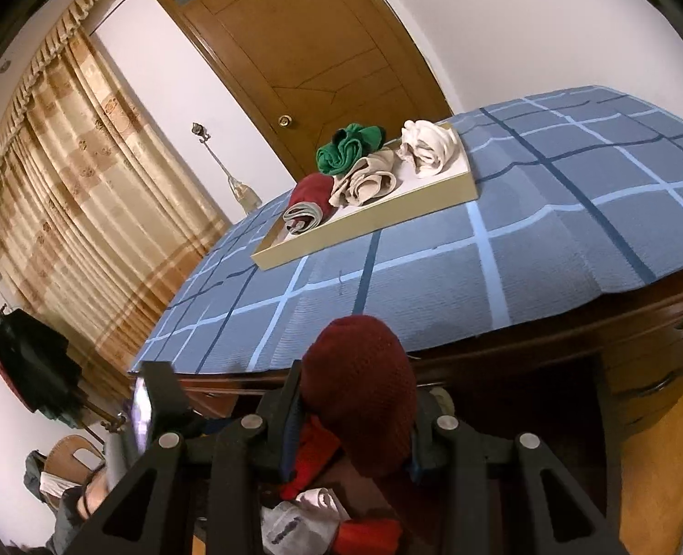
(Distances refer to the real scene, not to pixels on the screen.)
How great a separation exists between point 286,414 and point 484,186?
27.6 cm

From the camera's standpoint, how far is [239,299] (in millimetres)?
368

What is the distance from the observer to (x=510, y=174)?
24.3 cm

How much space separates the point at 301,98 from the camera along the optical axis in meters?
1.150

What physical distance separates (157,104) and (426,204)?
1550 mm

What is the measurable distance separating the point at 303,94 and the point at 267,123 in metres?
0.225

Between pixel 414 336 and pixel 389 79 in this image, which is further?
pixel 389 79

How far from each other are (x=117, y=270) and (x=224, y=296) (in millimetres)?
1561

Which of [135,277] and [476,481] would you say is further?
[135,277]

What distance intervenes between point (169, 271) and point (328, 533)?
1.620 metres

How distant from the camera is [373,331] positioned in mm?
86

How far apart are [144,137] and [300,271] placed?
1.366 meters

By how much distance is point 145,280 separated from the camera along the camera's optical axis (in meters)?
1.432

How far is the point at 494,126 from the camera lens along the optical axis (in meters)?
0.364

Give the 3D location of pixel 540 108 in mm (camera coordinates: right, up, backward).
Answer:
(350, 311, -342)

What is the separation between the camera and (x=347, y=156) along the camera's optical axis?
1.139 feet

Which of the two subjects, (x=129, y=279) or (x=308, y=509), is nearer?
(x=308, y=509)

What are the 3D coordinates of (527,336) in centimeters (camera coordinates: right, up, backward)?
(10.2, -3.1, -12.8)

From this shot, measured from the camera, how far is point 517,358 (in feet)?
0.432

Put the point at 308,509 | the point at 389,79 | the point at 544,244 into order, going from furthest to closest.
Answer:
the point at 389,79 > the point at 308,509 > the point at 544,244

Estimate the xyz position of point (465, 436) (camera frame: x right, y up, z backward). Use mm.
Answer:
(34, -43, -62)

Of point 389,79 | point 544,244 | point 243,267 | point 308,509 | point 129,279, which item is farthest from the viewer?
point 129,279

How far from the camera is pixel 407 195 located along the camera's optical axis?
0.263 metres
